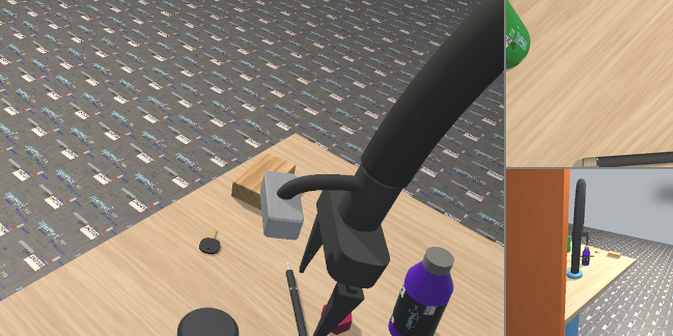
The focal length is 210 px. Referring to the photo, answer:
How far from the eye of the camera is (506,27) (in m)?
0.132

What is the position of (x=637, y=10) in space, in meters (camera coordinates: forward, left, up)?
(0.215, -0.048, 0.074)

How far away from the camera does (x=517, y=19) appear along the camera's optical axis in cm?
15.6

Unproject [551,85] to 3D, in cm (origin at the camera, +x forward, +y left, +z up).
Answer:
(20.2, 3.8, -0.2)

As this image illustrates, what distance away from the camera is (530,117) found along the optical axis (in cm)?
19.8

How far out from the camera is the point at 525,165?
0.638 feet

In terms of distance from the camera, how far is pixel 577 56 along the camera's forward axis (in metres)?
0.207

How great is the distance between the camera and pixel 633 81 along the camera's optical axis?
0.209m

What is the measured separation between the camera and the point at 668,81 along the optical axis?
212 millimetres

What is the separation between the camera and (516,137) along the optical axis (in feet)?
0.643

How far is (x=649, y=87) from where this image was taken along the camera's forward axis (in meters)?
0.210

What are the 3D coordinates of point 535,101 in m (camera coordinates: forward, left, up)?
(0.200, 0.052, -0.017)
